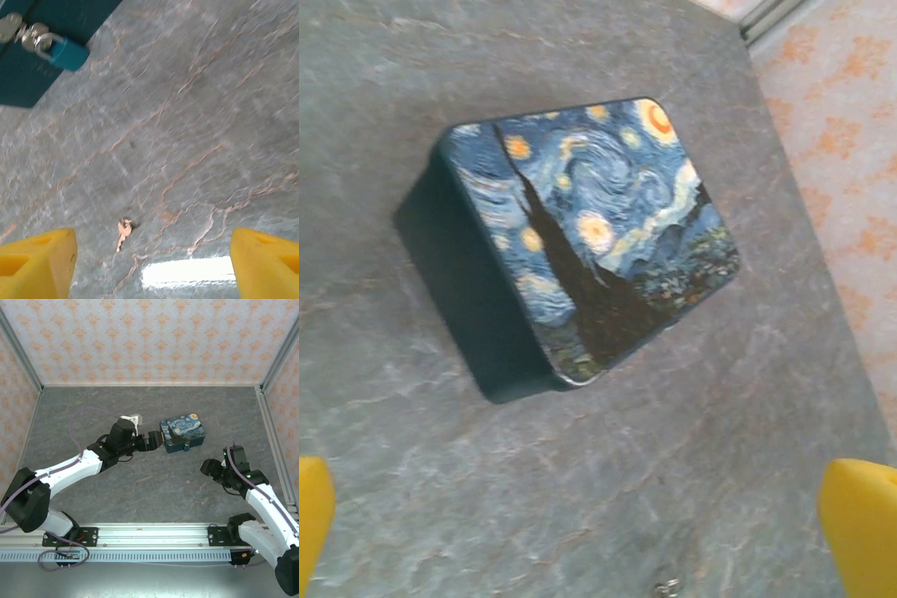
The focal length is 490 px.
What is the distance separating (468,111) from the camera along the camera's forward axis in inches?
12.42

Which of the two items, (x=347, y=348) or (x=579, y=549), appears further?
(x=579, y=549)

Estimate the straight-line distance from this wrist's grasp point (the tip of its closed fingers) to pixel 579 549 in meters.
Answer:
0.20

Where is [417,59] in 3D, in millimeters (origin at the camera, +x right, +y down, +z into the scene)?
(-114, -152, 303)

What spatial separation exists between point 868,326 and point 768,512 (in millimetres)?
361

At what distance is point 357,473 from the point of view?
0.21m

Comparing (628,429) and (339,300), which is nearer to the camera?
(339,300)

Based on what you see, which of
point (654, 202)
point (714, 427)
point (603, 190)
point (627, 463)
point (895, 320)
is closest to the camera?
point (603, 190)

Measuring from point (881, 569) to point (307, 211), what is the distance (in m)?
0.26

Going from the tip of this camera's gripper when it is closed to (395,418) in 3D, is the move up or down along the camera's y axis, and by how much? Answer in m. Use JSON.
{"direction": "down", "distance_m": 0.022}

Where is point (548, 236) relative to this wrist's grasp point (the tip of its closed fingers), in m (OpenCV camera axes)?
(-0.019, -0.064, 0.131)

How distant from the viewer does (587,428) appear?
29.8 cm

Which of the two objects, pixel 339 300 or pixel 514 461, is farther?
pixel 514 461

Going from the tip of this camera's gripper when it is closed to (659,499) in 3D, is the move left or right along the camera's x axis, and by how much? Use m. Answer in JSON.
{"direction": "right", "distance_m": 0.044}

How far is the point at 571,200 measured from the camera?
24.1 centimetres

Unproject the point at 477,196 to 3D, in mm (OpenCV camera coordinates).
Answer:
(-51, -43, 206)

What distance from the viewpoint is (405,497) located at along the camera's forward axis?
8.66 inches

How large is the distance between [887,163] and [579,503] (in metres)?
0.57

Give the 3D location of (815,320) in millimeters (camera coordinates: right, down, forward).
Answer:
(226, 23, 523)

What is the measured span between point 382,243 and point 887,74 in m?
0.63

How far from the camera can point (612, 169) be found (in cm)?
26.8

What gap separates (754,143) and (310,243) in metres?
0.48

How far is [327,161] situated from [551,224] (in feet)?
0.41

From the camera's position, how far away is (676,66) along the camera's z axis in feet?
1.67

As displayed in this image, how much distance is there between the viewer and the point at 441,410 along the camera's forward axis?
0.24m

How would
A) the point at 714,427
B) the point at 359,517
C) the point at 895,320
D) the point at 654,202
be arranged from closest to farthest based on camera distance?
the point at 359,517 < the point at 654,202 < the point at 714,427 < the point at 895,320

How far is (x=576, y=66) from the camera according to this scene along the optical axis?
0.40 meters
